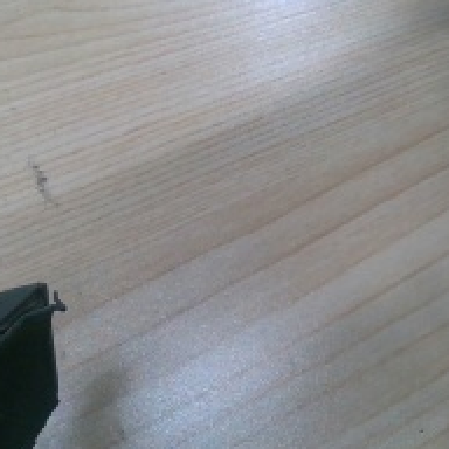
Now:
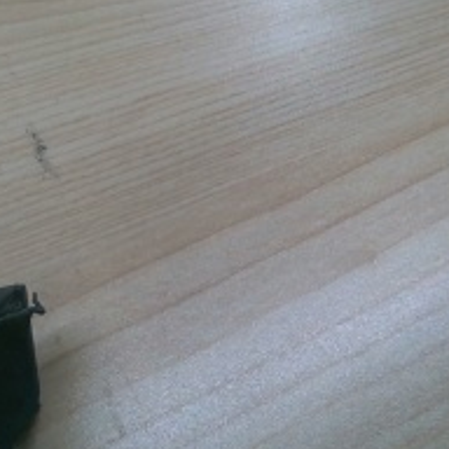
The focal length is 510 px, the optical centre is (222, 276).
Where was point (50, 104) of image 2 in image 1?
[48, 137]
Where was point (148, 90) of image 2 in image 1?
[137, 121]
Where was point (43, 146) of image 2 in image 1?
[43, 177]
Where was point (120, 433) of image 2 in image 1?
[121, 436]
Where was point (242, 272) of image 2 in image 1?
[224, 290]
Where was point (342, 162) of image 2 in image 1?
[314, 186]
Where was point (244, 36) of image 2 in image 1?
[224, 66]
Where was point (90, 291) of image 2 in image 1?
[90, 311]
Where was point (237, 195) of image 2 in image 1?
[219, 219]
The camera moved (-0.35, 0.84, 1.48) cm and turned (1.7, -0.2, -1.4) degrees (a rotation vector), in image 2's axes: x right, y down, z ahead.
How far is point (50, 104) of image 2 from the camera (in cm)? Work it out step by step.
In image 1: (48, 137)
Lens distortion: small
Without the rotation = (48, 137) rotated by (-1.7, 0.2, 1.4) degrees = (55, 149)
Shift in y = 149 - 104 = 45 px
Pixels from centre = 149 - 276 = -127 px
Depth = (focal length * move down - pixels from centre * move ahead) / shift = (510 * 0.84 - (-127) * 1.48) / 45 = (428.4 - (-187.96)) / 45 = 616.36 / 45 = 13.7 cm
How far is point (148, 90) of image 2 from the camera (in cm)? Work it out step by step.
In image 1: (137, 121)
Lens distortion: small
Without the rotation = (137, 121) rotated by (-1.7, 0.2, 1.4) degrees = (143, 135)
Shift in y = 135 - 90 = 45 px
Pixels from centre = 135 - 276 = -141 px
Depth = (focal length * move down - pixels from centre * move ahead) / shift = (510 * 0.84 - (-141) * 1.48) / 45 = (428.4 - (-208.68)) / 45 = 637.08 / 45 = 14.2 cm
